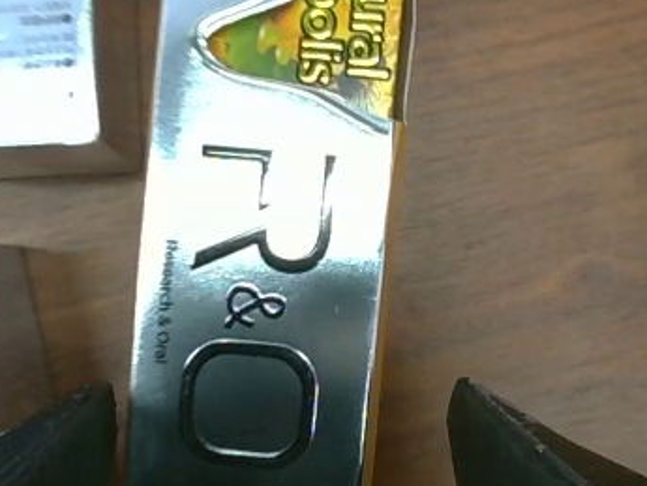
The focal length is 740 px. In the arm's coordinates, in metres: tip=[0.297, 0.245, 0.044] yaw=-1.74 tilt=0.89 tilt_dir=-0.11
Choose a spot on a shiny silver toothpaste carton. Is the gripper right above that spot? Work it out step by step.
Shiny silver toothpaste carton: at (285, 29)
Where the gripper would land: (280, 402)
Offset right in the image: about 0.002 m
Offset up in the image: about 0.071 m
Image right, in the arm's axes = (cos(yaw), sin(yaw)) = (cos(-1.74), sin(-1.74)) = (-0.168, -0.986)
Image up, in the arm's axes = (-sin(yaw), cos(yaw)) = (0.986, -0.168)
Move = offset right * image right + offset up * image up = 0.002 * (-0.168, -0.986) + 0.071 * (0.986, -0.168) = (0.070, -0.014) m
Goal = tip + move = (0.297, 0.245) + (0.070, -0.014) = (0.367, 0.231) m
Distance to move = sqrt(0.070^2 + (-0.014)^2) = 0.071 m
Lined up (within 0.02 m)? 0.071 >= 0.02, so no
